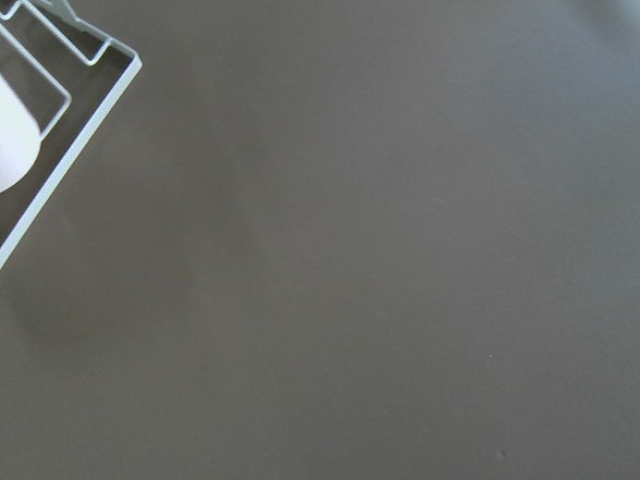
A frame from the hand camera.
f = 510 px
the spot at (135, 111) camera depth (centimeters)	38.3
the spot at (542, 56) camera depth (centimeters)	42.3
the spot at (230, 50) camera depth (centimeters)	39.4
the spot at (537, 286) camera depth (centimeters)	39.4
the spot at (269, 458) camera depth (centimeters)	36.0
